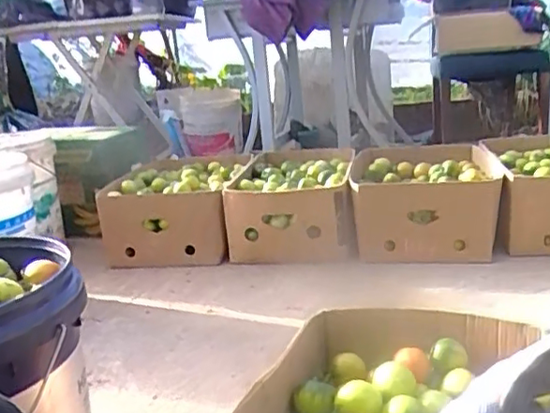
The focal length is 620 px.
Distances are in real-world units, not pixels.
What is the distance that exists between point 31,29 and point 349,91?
1319 millimetres

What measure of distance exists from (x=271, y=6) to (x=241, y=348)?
126.6cm

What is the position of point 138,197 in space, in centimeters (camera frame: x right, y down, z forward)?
(-38.9, -2.5, 178.8)

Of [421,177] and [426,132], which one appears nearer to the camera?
[421,177]

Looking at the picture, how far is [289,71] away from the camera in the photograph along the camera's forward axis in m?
2.814

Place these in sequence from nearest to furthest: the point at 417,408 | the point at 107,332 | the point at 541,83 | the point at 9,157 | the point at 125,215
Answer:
1. the point at 417,408
2. the point at 107,332
3. the point at 9,157
4. the point at 125,215
5. the point at 541,83

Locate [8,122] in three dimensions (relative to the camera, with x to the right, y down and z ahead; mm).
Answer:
(-984, -310, 2339)

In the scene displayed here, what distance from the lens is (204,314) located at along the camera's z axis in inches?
56.36

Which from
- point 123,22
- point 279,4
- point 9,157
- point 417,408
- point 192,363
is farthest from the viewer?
point 123,22

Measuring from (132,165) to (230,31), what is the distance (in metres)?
0.628

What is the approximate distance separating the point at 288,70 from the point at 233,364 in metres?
1.872

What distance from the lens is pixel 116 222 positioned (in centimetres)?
178.1

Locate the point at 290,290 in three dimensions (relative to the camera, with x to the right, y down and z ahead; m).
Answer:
(0.038, 0.198, 1.467)

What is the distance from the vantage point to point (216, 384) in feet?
3.645

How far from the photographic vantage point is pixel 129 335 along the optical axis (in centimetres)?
136.9

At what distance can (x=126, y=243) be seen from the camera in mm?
1768

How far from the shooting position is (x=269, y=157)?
7.099 ft

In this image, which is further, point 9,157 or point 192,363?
point 9,157

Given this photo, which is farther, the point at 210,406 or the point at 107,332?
the point at 107,332

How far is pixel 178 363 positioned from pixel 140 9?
1.458 m

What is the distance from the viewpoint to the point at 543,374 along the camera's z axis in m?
0.325

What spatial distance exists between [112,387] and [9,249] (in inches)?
17.20

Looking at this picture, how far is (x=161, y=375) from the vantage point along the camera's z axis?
1.164 m
